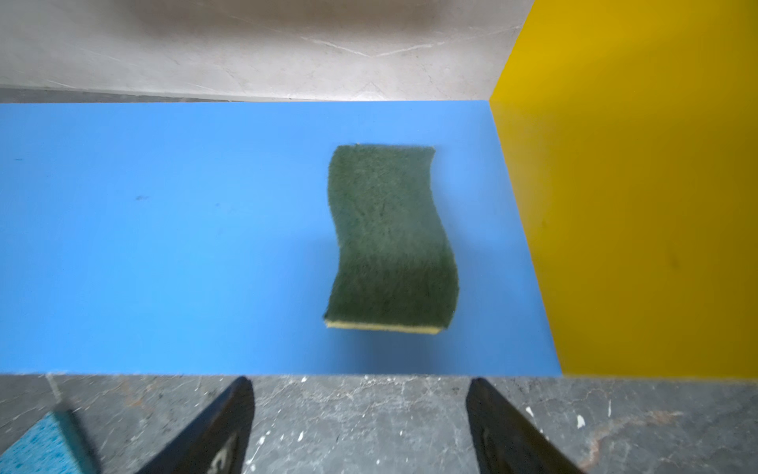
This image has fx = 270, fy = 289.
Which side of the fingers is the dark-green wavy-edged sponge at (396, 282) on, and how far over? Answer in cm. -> About 1.5 centimeters right.
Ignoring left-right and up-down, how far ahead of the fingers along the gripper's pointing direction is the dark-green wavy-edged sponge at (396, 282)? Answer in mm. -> That'd be 53 millimeters.
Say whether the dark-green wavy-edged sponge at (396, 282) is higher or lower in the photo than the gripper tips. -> The dark-green wavy-edged sponge at (396, 282) is higher in the photo.
